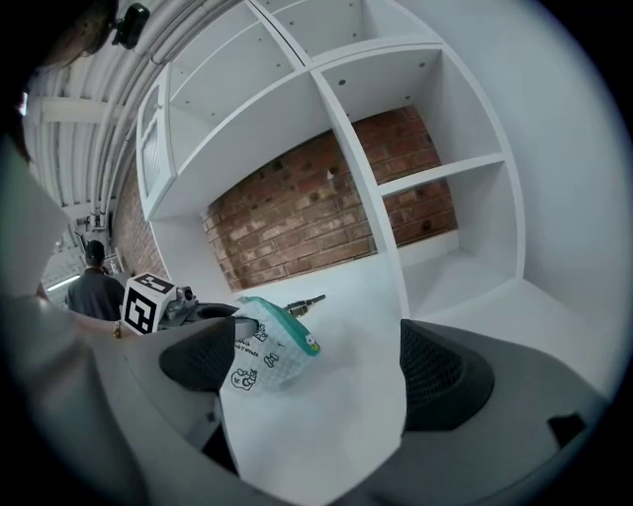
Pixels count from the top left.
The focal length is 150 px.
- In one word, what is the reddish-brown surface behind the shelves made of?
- Brick
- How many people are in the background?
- One person
- Tell me which of pixel (299, 267) and pixel (342, 377) is more distant from the lens.
- pixel (299, 267)
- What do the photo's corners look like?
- The corners are black, with the wide-angle view fading out in a round shape.
- What depth would a depth sensor at the camera report for pixel (450, 236)?
- 37.5 centimeters
- What's the z-distance of pixel (359, 197) from the camera?
- 49.7 centimeters
- Tell me how much more distant pixel (404, 167) is than the pouch at (265, 351).
- 25.4 centimeters
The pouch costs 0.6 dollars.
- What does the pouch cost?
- 0.6 dollars
